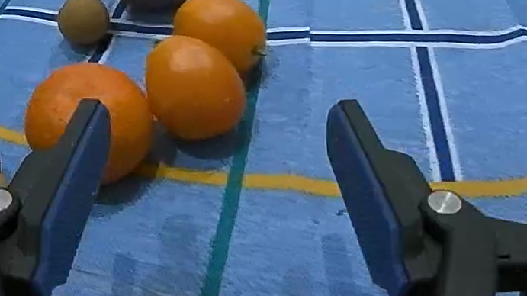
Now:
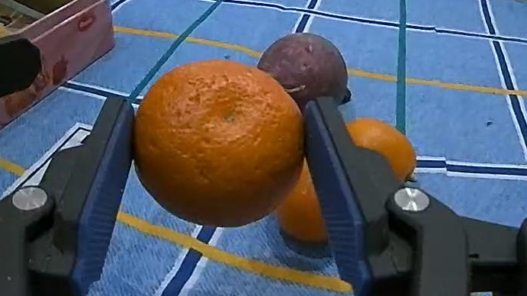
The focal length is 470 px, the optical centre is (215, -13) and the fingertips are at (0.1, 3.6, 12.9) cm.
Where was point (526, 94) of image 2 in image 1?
out of view
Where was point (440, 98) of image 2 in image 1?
out of view
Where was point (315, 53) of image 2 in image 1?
out of view
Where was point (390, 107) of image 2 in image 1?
out of view
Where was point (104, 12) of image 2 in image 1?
out of view
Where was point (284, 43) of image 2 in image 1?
out of view
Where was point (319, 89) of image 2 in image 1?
out of view
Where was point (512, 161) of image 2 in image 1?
[388, 26]
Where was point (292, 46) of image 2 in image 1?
out of view
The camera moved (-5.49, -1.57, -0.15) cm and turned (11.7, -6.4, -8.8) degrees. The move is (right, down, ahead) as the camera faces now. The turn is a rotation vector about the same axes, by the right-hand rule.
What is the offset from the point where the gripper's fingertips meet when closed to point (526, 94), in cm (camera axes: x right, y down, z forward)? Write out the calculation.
Same point in image 1: out of view, so can't triangulate
Estimated depth ~ 24.5 cm
Right of the camera ~ 19.8 cm
Down from the camera ~ 6.8 cm
From the fingertips = (right, down, depth) - fingertips = (19.8, 6.8, 24.5) - (0.1, 3.6, 12.9) = (19.7, 3.2, 11.6) cm
If I closed now, would that point be between the fingertips? no
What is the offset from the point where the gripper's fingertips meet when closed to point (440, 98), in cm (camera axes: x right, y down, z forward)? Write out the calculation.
Same point in image 1: out of view, so can't triangulate
Estimated depth ~ 25.6 cm
Right of the camera ~ 13.7 cm
Down from the camera ~ 6.8 cm
From the fingertips = (right, down, depth) - fingertips = (13.7, 6.8, 25.6) - (0.1, 3.6, 12.9) = (13.6, 3.2, 12.7) cm
If I closed now, would that point be between the fingertips? no
